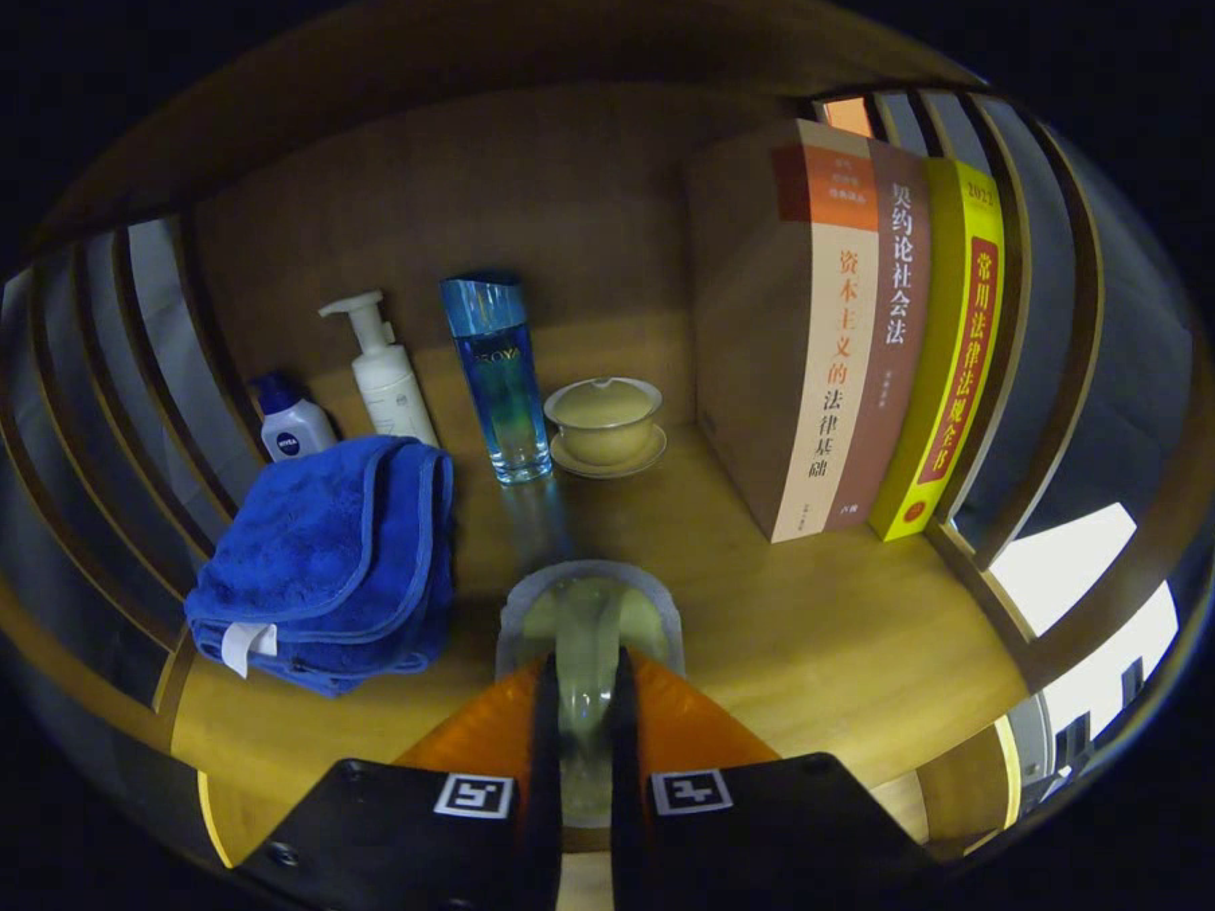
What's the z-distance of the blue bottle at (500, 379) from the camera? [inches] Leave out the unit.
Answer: 12.0
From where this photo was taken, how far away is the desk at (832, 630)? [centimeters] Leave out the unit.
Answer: 20.7
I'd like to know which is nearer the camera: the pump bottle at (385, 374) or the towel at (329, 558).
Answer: towel
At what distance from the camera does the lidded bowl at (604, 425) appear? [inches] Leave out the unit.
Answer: 12.0
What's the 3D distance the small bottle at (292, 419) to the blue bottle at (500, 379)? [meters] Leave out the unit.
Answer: 0.198
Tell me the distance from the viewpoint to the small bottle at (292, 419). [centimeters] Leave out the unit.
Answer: 31.8
